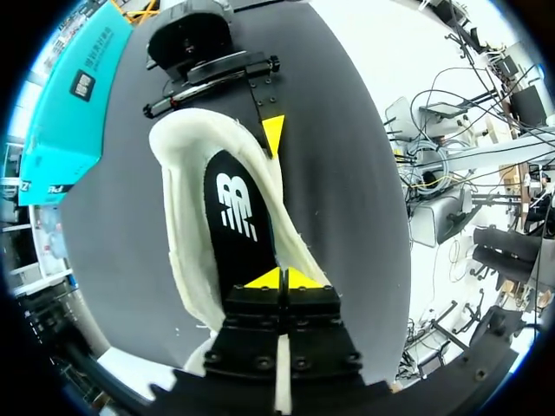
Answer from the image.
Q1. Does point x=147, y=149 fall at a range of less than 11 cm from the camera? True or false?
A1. false

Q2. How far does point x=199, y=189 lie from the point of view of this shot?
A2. Close to 13.5 cm.

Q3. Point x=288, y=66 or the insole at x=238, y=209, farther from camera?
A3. I think point x=288, y=66.

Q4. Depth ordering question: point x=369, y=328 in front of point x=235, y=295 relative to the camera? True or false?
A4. false

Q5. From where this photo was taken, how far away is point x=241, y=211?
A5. The camera is 14.6 cm from point x=241, y=211.

